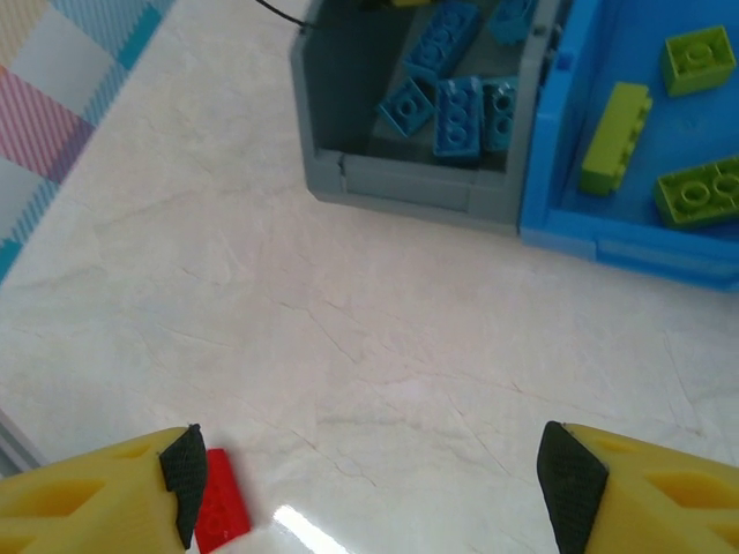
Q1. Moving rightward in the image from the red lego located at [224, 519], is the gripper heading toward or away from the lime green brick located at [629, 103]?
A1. toward

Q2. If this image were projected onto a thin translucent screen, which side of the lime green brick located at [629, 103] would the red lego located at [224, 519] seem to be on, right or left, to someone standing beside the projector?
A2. left

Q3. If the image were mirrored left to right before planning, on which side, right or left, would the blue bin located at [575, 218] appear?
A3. left

